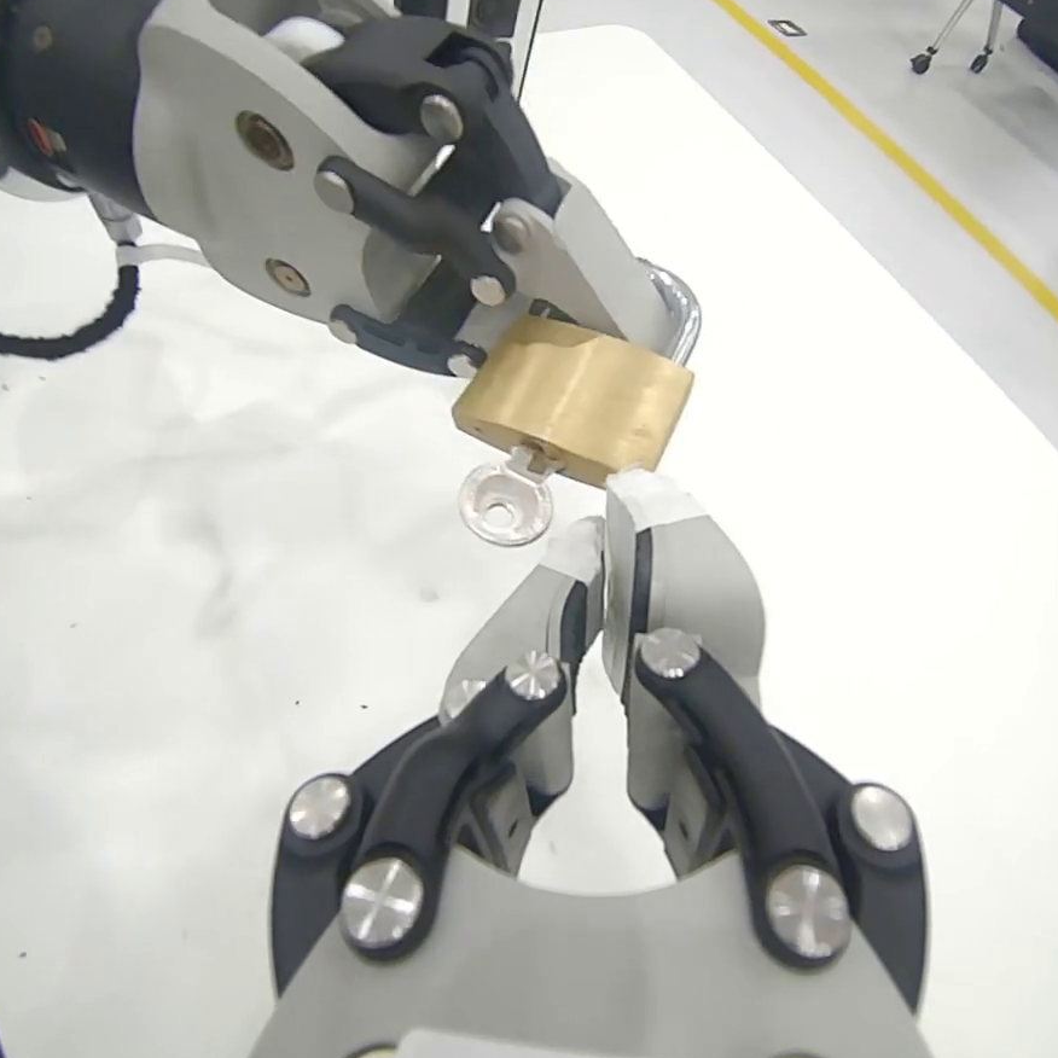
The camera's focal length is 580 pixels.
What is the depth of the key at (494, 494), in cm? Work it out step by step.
Actual size ~ 2.1 cm
Endpoints: (461, 493), (552, 498)
Size in the image = sqrt((552 - 461)**2 + (498 - 493)**2) = 91 px
Distance from the camera = focal length * actual size / size in the image = 580 * 2.1 / 91 = 13.4 cm
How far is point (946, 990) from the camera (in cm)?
22.1
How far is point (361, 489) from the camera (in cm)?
28.2
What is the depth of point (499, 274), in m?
0.123
